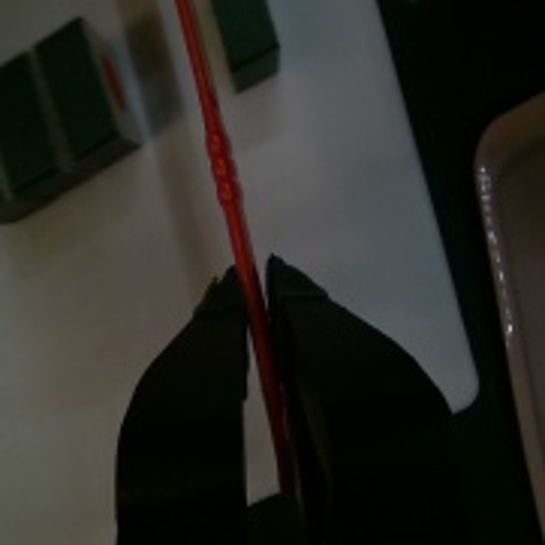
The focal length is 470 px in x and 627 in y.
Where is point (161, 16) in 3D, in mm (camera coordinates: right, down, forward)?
(-50, -86, 204)

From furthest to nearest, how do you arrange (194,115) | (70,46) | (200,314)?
(194,115), (70,46), (200,314)

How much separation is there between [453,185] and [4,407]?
0.220 m

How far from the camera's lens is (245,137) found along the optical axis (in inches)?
8.20

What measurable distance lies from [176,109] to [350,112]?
0.078 m

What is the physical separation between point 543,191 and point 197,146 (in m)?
0.153

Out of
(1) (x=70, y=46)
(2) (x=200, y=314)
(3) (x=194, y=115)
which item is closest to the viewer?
(2) (x=200, y=314)

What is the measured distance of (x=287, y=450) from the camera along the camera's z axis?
0.371ft

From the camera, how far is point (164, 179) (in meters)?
0.209

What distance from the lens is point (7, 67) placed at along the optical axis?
17.0cm

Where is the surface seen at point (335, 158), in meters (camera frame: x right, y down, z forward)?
(0.028, -0.038, 0.209)

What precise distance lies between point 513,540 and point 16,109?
25.3 cm

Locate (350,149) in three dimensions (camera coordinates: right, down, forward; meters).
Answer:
(0.034, -0.041, 0.209)

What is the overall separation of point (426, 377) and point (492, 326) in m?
0.152

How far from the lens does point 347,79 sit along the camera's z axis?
0.679ft

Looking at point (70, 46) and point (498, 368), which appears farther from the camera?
point (498, 368)

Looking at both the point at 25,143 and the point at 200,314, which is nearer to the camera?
the point at 200,314

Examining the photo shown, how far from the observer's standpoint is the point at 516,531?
0.222 m

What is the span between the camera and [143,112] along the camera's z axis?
8.15 inches

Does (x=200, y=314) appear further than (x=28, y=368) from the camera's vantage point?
No

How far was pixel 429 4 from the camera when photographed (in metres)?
0.207

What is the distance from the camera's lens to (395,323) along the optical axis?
214 millimetres
